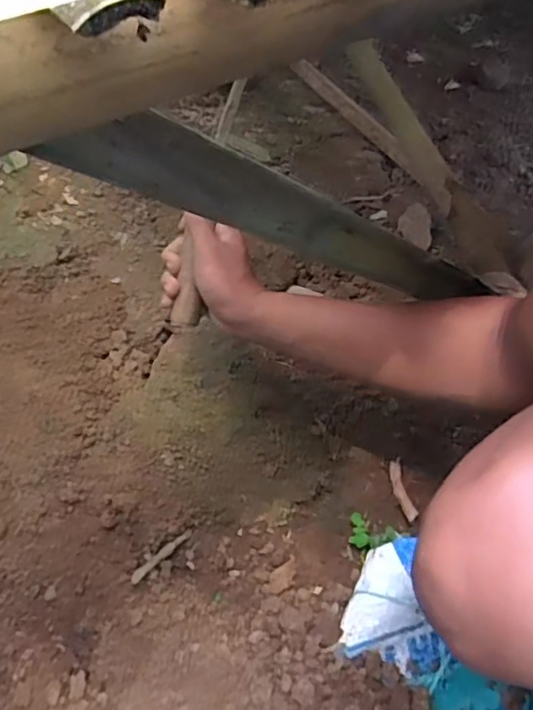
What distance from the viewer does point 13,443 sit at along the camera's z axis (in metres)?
0.682

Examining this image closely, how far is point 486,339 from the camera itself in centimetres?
46.4

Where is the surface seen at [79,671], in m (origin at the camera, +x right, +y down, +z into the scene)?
(-0.166, 0.280, 0.576)

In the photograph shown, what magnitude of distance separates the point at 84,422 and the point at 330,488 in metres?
0.281

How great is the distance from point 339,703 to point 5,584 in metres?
0.335

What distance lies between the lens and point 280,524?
635 mm

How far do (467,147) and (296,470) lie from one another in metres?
0.616

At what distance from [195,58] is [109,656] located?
54.1 centimetres

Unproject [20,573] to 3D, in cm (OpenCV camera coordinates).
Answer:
(-24.0, 21.0, 62.2)

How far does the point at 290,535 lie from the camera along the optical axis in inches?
24.79

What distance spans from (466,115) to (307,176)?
1.085 ft

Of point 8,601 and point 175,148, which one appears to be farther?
point 8,601

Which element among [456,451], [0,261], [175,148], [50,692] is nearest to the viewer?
[175,148]

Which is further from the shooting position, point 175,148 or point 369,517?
point 369,517

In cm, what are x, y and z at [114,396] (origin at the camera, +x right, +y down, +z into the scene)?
(-17.3, 4.2, 69.9)

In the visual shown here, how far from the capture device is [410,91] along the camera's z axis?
1.038 m

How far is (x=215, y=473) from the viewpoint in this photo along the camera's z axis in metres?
0.654

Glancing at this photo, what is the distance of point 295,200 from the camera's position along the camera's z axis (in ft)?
1.234

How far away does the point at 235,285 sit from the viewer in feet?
1.763

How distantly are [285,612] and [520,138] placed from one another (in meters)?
0.828

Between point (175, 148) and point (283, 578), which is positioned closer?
point (175, 148)

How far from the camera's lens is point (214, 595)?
0.601 m

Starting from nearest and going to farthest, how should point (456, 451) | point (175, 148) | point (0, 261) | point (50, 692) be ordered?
point (175, 148), point (50, 692), point (456, 451), point (0, 261)
